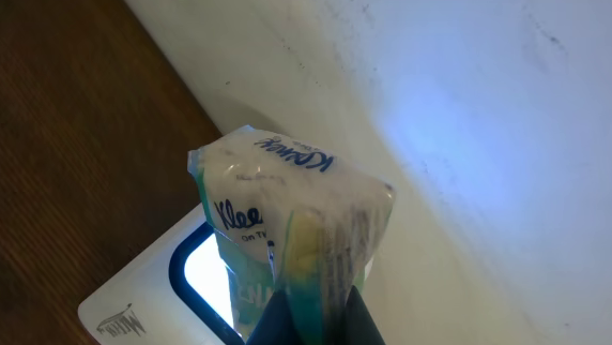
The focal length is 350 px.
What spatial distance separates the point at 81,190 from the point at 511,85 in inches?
9.13

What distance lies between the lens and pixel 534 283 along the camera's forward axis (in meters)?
0.195

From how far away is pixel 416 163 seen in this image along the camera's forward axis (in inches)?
7.97

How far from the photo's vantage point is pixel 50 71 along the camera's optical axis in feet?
0.699

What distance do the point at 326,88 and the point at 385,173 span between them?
0.064 m

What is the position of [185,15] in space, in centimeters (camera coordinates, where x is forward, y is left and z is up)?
(24.8, 8.5, 11.1)

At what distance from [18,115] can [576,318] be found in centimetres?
33.3

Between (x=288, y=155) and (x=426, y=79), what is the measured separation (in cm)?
10.9

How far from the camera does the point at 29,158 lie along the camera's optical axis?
18.8cm

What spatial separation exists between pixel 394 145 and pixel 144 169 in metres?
0.158

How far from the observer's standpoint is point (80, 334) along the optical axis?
172 millimetres

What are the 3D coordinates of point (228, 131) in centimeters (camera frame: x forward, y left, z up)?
(27.6, 6.1, 3.2)

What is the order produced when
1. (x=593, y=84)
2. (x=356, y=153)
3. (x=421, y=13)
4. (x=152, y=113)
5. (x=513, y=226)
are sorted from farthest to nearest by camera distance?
(x=152, y=113)
(x=356, y=153)
(x=513, y=226)
(x=421, y=13)
(x=593, y=84)

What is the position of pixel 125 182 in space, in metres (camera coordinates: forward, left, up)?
(0.215, 0.111, -0.006)

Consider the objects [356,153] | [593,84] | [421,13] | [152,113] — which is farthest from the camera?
[152,113]

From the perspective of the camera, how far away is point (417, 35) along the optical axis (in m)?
0.172

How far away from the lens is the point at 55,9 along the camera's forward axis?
23.0 cm

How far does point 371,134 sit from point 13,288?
0.653 feet

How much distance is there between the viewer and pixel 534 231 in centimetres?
18.3

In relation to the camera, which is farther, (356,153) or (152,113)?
(152,113)

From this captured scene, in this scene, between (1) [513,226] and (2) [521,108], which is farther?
(1) [513,226]

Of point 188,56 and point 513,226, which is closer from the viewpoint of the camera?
point 513,226

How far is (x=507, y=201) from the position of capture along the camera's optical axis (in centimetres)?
18.4
